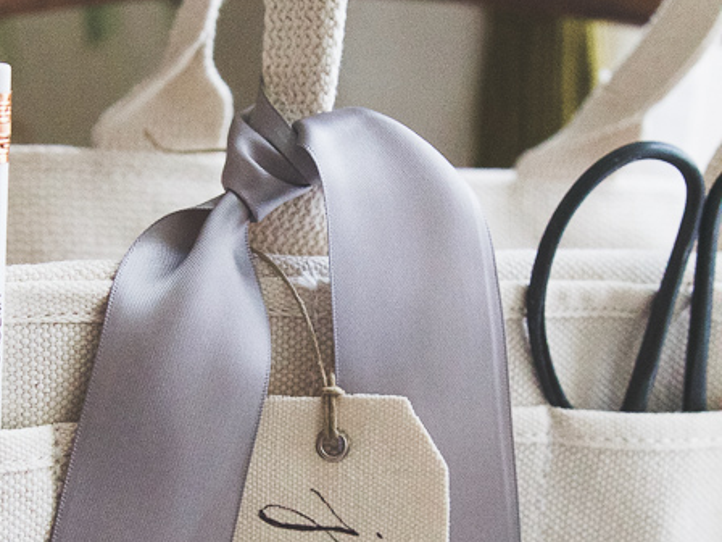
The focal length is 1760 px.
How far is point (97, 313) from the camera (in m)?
0.33
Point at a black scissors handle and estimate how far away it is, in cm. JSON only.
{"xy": [663, 291], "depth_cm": 36.9}
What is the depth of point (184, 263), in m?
0.34
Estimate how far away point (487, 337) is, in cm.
34.9
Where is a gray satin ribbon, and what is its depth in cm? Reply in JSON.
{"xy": [195, 497], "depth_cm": 33.3}
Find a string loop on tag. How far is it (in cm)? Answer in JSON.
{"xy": [329, 389], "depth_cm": 33.8}
